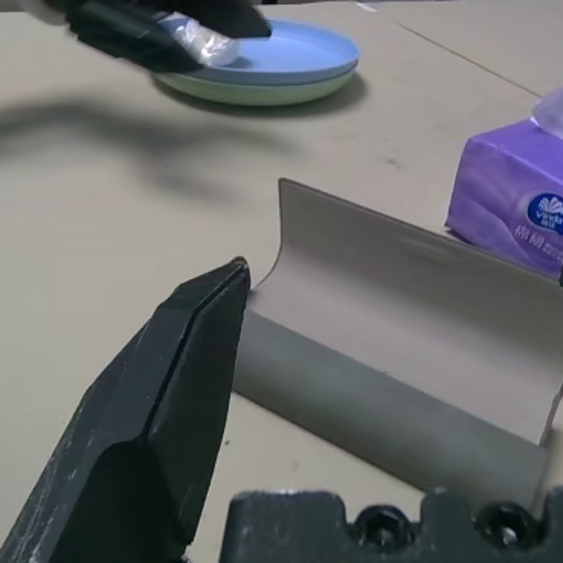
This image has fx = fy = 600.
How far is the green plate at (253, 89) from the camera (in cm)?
48.8
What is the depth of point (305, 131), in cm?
46.2
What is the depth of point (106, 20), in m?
0.307
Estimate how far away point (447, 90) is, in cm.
58.1
